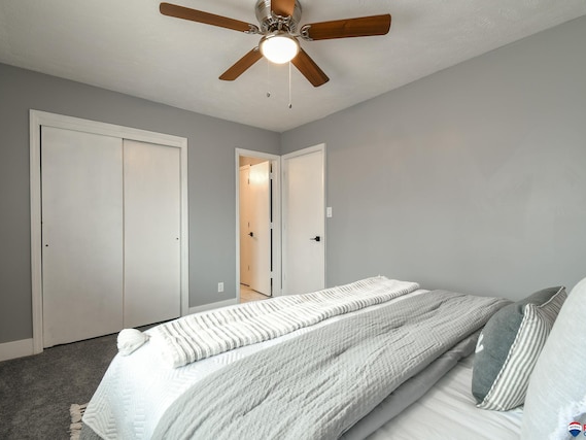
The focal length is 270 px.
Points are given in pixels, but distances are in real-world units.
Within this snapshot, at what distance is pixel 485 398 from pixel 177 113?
3.51m

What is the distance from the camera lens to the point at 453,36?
75.2 inches

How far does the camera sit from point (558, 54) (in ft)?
5.88

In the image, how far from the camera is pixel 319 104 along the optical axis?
10.0 feet

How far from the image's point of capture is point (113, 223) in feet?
9.32

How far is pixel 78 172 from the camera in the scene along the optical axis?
2672 mm

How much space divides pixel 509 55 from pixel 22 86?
392 cm

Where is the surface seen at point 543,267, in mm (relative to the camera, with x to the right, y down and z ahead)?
(1749, 330, 1867)

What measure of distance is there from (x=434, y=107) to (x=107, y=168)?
319cm

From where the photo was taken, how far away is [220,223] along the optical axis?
11.6 feet

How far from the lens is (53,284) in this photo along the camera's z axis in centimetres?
256

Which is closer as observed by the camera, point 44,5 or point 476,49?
point 44,5

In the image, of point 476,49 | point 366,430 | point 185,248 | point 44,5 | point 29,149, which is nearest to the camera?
point 366,430

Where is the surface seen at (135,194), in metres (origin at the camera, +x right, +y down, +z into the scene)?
(-1.67, -0.27, 2.97)

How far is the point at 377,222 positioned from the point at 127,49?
263 centimetres

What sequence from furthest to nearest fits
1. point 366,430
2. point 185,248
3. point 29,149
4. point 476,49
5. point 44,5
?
point 185,248 → point 29,149 → point 476,49 → point 44,5 → point 366,430

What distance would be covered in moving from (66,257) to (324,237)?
8.61 feet

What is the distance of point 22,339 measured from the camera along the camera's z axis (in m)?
2.41

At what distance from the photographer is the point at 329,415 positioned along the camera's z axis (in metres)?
0.67

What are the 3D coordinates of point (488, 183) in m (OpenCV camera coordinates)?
(1.54, -0.28, 2.11)

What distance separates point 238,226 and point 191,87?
171cm

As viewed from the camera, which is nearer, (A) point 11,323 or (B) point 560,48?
(B) point 560,48

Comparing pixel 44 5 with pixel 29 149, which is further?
pixel 29 149
